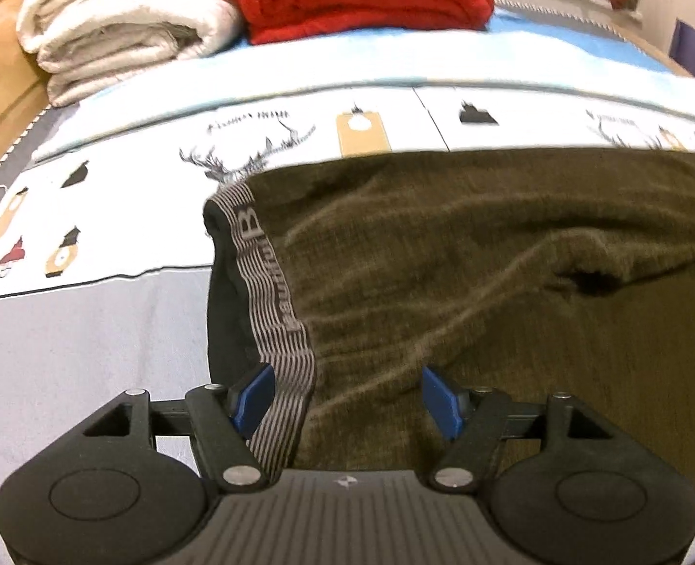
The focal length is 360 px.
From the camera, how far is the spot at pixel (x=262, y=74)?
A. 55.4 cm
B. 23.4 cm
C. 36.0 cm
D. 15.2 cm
A
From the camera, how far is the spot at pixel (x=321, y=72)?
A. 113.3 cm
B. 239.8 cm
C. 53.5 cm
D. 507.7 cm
C
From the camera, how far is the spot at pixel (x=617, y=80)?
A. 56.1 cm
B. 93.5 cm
A
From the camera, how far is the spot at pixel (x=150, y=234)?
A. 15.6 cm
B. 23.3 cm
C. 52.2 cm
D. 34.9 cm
D
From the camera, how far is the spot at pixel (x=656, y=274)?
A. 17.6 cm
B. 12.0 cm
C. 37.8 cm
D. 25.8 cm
D
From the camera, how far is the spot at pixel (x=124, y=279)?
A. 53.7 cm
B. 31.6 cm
B
